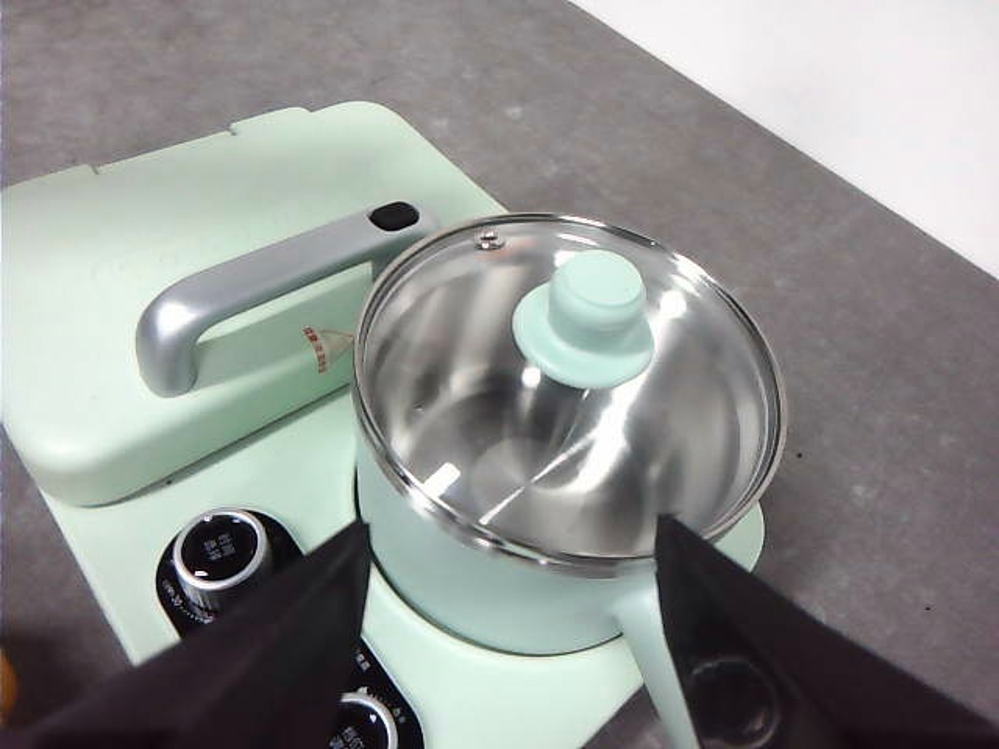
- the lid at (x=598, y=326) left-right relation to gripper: right
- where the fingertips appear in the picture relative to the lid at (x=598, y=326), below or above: below
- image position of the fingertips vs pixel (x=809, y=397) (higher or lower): lower
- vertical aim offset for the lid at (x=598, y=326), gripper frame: 0.5cm up
